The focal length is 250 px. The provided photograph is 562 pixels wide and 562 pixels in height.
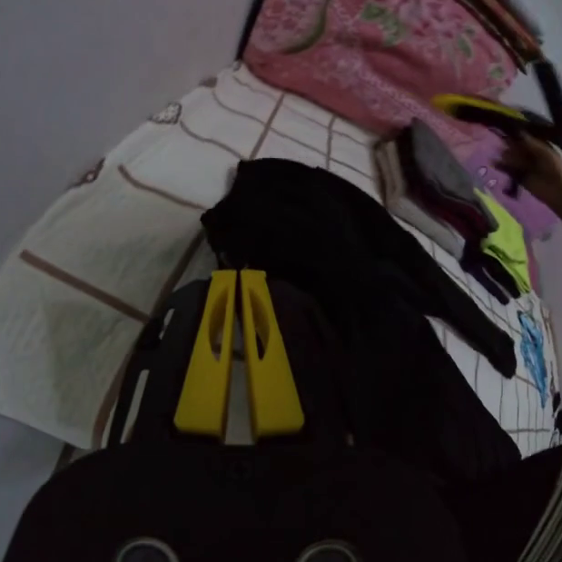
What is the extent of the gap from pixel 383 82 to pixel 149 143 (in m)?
0.813

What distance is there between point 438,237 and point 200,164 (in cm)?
76.1

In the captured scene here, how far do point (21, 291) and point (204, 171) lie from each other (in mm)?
402

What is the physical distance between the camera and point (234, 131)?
598 millimetres

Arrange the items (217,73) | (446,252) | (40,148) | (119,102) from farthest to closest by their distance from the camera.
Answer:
(446,252) → (217,73) → (119,102) → (40,148)

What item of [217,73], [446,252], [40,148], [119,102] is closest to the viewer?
[40,148]

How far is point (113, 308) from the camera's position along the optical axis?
290mm

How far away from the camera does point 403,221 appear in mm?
759

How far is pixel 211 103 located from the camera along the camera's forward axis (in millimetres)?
600

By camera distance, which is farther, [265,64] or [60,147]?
[265,64]

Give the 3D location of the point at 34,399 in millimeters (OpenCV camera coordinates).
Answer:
(-300, 157, 199)

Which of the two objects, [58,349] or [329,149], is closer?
[58,349]

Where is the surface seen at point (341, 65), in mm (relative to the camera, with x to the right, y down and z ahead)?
(244, -715, 676)

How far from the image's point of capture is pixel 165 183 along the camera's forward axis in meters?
0.413

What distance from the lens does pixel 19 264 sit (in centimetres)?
21.3

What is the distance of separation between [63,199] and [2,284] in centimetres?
15.8

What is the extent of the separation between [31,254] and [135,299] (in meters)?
0.164

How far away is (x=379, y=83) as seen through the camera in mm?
707

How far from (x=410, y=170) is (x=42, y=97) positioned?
2.756ft

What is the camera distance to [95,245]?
0.292m

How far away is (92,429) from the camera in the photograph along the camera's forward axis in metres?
0.233

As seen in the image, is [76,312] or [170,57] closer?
[76,312]

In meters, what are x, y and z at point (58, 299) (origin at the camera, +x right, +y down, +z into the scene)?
(-0.282, 0.025, 0.244)
